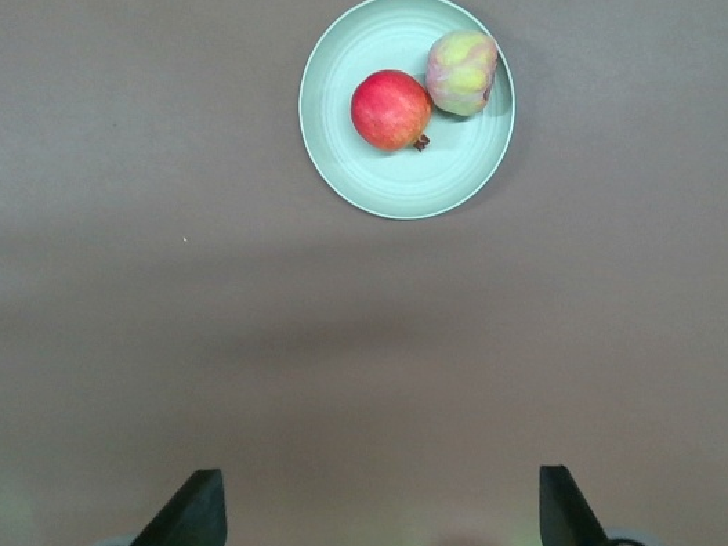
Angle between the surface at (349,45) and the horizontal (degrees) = 22
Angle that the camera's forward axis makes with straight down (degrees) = 18
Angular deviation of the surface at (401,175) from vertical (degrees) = 85
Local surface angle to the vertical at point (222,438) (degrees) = 90
